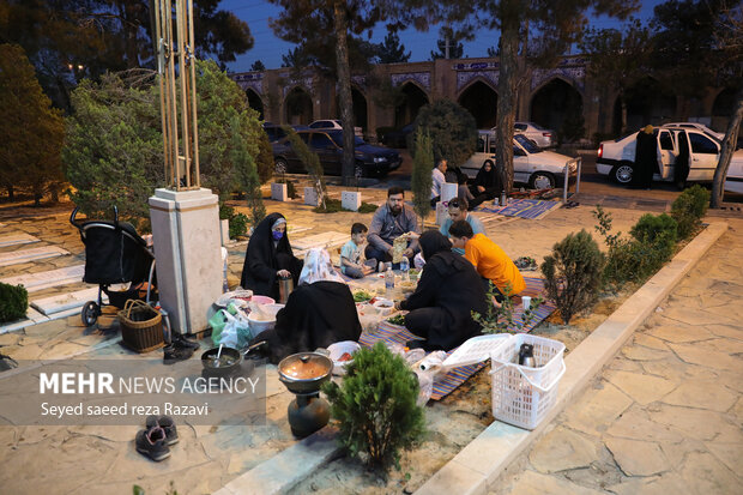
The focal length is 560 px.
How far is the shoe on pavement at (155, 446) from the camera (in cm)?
343.8
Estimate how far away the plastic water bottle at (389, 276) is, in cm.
653.9
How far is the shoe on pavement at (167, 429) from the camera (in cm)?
356.8
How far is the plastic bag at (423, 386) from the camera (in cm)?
396.1
